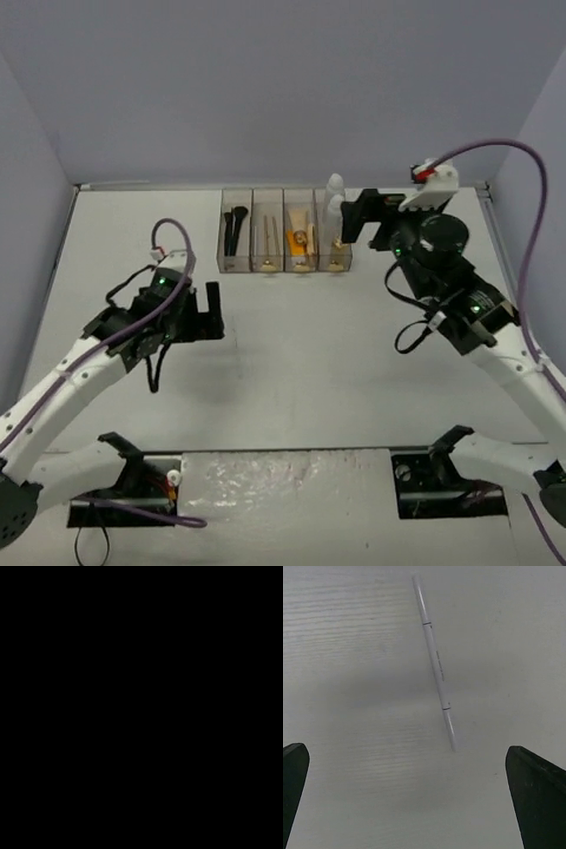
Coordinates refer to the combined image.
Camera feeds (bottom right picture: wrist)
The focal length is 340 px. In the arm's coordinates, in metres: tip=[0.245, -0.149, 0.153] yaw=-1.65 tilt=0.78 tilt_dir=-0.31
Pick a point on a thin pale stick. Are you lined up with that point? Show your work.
Thin pale stick: pixel (436, 665)
Going straight down, the gripper lands at: (376, 712)
Error right in the picture: about 0.050 m
Error up in the picture: about 0.039 m
Picture right, in the arm's axes = (cos(yaw), sin(yaw)) = (cos(-1.65), sin(-1.65)) = (-0.079, -0.997)
Picture up, in the arm's axes = (-sin(yaw), cos(yaw)) = (0.997, -0.079)
Move = error right * picture right + error up * picture up = 0.050 * (-0.079, -0.997) + 0.039 * (0.997, -0.079) = (0.035, -0.053) m
Goal = tip + move = (0.245, -0.149) + (0.035, -0.053) = (0.280, -0.202) m
Length of the move = sqrt(0.035^2 + (-0.053)^2) = 0.064 m
Lined up (within 0.02 m)? 0.064 >= 0.02, so no
